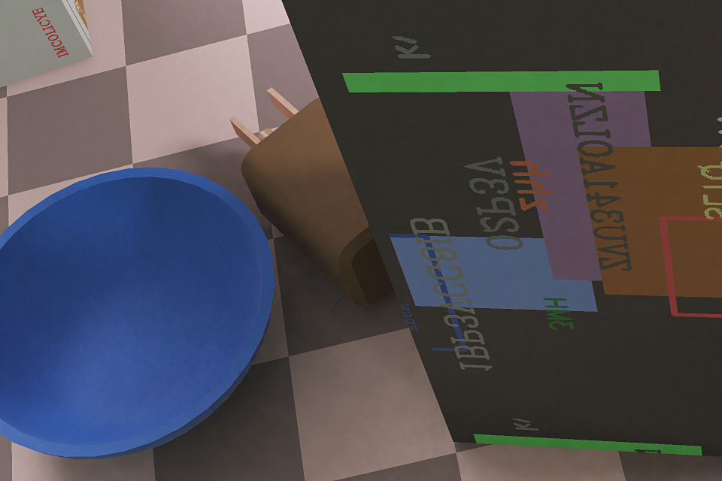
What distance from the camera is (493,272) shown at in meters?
0.317

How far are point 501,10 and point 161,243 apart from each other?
19.4cm

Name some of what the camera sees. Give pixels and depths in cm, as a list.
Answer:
- bowl [128,311]: 42.3 cm

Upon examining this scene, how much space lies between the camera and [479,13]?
0.253m

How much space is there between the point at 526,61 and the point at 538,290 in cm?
7.1

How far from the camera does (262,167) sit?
1.342 ft

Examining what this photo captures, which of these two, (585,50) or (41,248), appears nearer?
(585,50)

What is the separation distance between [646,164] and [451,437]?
122 millimetres

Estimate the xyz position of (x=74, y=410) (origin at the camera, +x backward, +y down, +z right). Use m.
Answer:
(-0.408, 0.043, -0.071)

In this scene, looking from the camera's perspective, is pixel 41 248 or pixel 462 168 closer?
pixel 462 168

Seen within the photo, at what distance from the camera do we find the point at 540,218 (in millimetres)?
298

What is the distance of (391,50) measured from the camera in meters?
0.264

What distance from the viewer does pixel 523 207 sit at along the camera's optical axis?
0.972 ft

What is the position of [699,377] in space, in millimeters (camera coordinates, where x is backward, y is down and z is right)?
(-339, 28, 70)

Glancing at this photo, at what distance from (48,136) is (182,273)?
0.236ft

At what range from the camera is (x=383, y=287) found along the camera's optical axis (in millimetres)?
408

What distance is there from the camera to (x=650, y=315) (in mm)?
321

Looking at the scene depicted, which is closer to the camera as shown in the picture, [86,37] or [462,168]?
[462,168]
